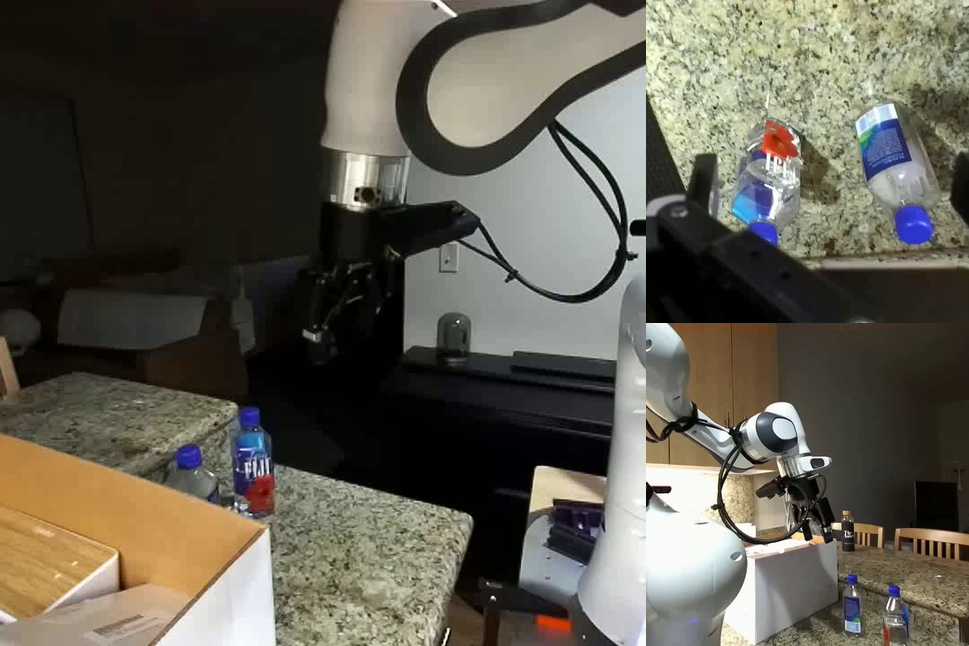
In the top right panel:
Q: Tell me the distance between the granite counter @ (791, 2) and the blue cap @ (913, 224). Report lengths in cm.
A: 25 centimetres.
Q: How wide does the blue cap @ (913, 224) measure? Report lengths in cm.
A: 3 centimetres.
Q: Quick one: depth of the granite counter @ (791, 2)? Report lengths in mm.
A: 460 millimetres.
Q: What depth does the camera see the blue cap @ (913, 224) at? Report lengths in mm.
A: 377 millimetres.
